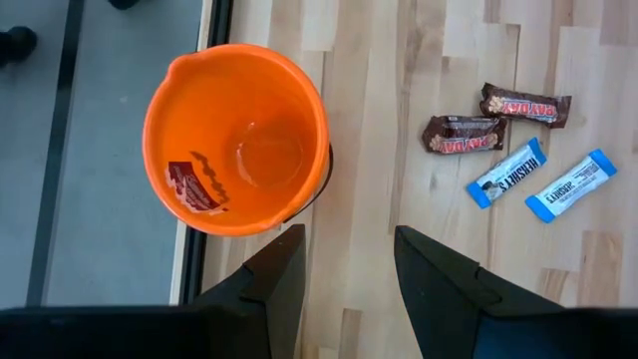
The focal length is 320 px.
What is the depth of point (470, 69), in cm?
38.6
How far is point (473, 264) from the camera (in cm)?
7.7
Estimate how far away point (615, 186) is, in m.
0.36
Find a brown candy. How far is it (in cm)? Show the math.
Position in the image: (455, 134)
Endpoints: (423, 134), (503, 134)
Span in pixels = 503 − 423 = 80 px
Physical span ≈ 9.1 cm
Distance = focal length × physical span / span in pixels = 320 × 9.1 / 80 = 36.4 cm
